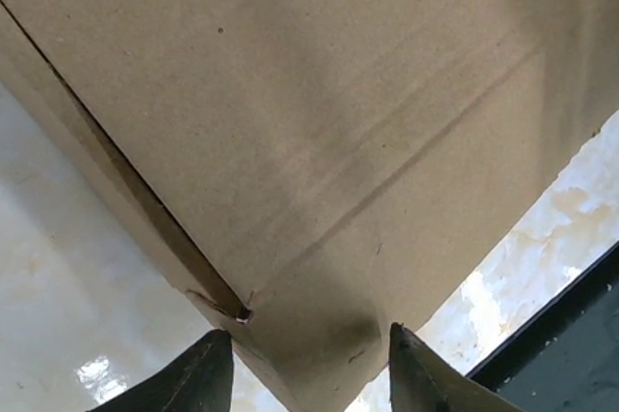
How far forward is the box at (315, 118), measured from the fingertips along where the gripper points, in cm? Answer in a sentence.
The remaining forward travel before the fingers are even with the box at (315, 118) is 2.8 cm.
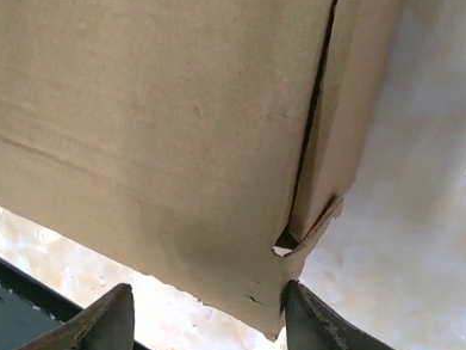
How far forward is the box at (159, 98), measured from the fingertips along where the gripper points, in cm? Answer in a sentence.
The remaining forward travel before the fingers are even with the box at (159, 98) is 2.9 cm.
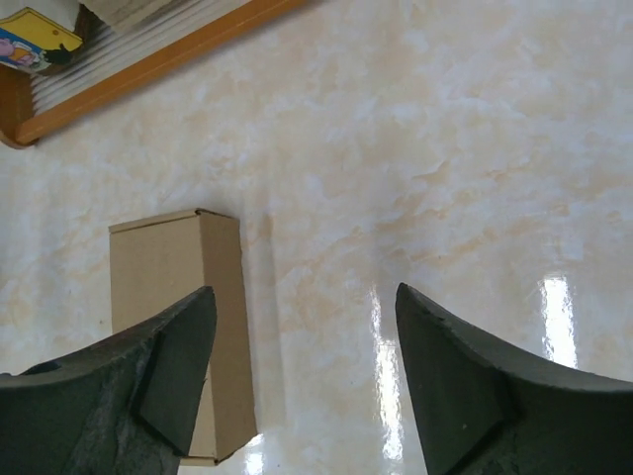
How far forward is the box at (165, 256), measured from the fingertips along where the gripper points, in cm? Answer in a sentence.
The remaining forward travel before the fingers are even with the box at (165, 256) is 10.0 cm.
